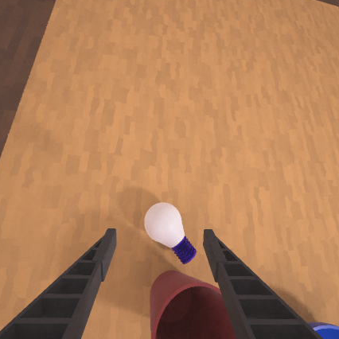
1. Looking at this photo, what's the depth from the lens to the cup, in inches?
9.8 inches, roughly.
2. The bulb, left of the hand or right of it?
right
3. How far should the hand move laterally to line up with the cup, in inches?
1.4 inches to the right or so.
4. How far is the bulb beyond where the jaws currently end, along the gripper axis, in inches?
That'd be 3.2 inches.
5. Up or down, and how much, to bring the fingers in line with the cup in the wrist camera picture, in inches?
Move 6.3 inches down.
